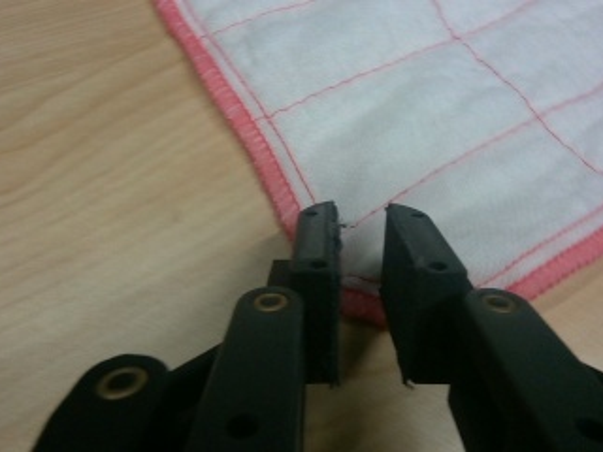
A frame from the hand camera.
Q: quick q: pixel <287, 428> farther from cam than pixel <543, 247>? Answer yes or no.
A: No
Q: Please compare pixel <502, 115> and pixel <402, 385> and say which is nearer to the camera.
A: Pixel <402, 385>
Q: For this image, is pixel <498, 68> less than 4.1 inches away from the camera? Answer yes or no.
A: No
Q: Pixel <202, 172> is how far from pixel <498, 68> in inches?
A: 4.5 inches
Q: From the viewpoint of this shot, is pixel <432, 225> under 1.7 inches away? Answer yes or no.
A: No
